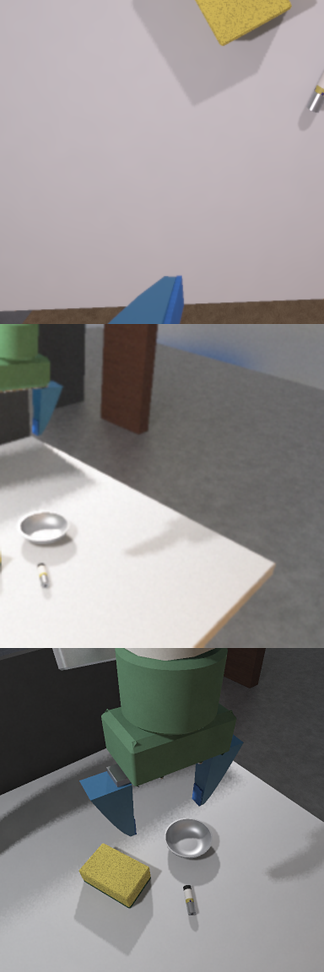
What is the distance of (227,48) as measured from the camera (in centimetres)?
36.7

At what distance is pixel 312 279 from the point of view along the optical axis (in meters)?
0.451

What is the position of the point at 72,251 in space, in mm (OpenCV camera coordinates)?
(-104, 108, 523)

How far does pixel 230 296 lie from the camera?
1.614 feet

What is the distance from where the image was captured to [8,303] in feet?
1.925

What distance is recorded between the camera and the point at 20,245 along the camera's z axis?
0.538 m

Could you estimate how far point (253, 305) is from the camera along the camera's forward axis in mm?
801

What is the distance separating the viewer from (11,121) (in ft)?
1.529

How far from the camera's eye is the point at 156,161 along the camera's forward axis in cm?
44.0

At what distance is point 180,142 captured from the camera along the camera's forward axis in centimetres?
42.2

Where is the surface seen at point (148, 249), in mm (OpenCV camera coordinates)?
(-13, 105, 493)
